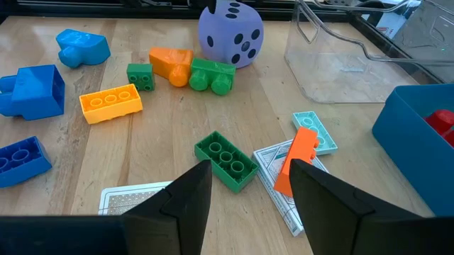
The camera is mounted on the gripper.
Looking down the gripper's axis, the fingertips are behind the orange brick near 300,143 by eleven centimetres.
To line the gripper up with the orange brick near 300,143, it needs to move six centimetres right.
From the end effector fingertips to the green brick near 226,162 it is twelve centimetres.
